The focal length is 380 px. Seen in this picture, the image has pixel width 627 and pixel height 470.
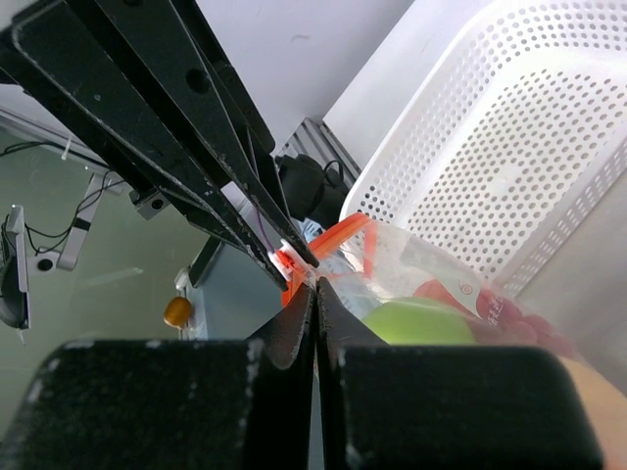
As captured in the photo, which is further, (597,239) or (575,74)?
(575,74)

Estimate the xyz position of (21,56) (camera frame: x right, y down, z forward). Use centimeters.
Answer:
(-10.4, -6.4, 13.3)

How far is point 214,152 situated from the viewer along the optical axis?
15.1 cm

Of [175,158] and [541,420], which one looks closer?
[541,420]

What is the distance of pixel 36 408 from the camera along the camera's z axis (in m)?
0.04

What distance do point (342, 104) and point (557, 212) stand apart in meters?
0.59

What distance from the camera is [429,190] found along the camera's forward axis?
52.8 cm

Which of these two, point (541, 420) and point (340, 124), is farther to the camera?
point (340, 124)

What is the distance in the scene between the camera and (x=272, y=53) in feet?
2.49

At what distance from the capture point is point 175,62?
0.469ft

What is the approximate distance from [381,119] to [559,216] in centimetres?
42.9

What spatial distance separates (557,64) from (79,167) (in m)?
0.93

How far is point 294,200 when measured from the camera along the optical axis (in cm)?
55.6

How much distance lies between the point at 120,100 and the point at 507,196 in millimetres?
413

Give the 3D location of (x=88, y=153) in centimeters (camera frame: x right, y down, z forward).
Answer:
(-47.9, -17.6, 79.3)

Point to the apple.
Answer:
(421, 318)

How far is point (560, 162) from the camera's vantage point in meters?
0.40

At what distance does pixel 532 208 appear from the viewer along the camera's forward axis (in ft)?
1.33
